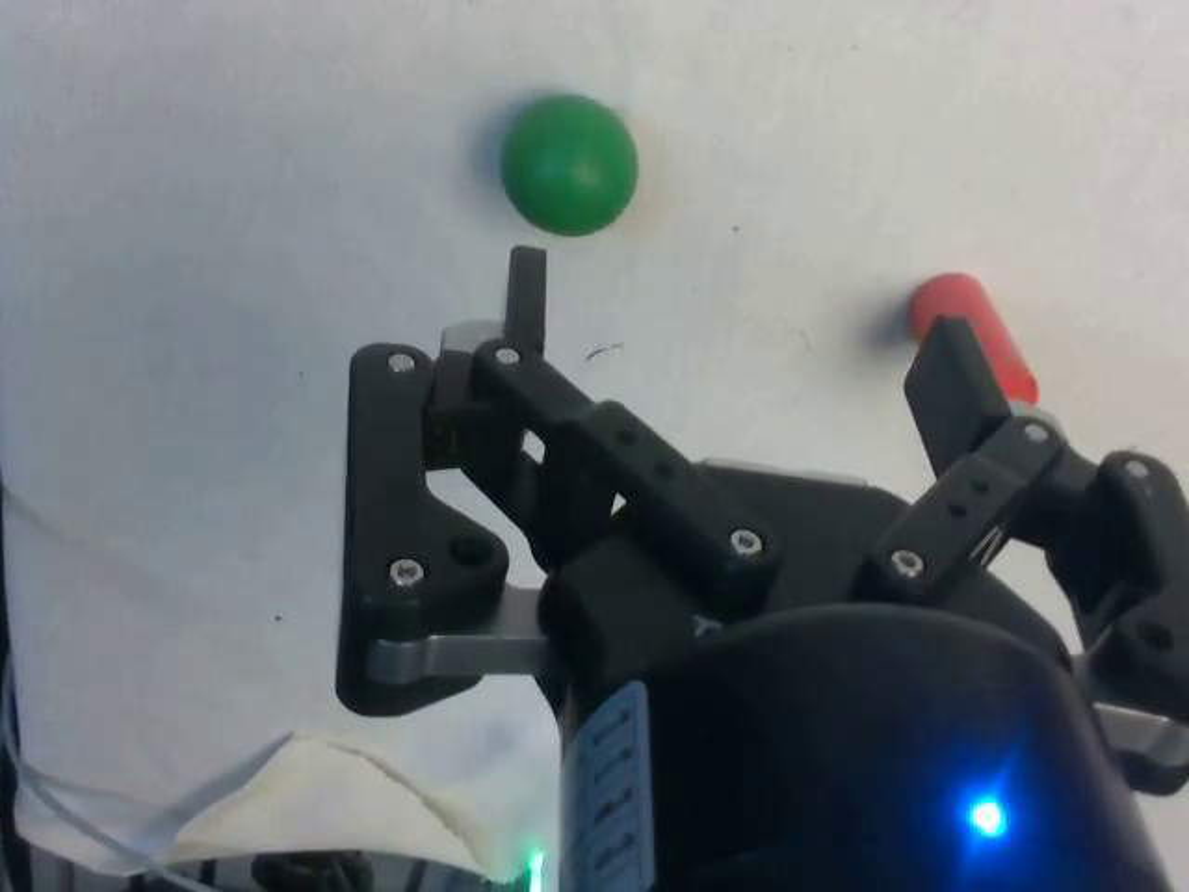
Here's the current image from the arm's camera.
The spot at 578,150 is 41 mm above the table.
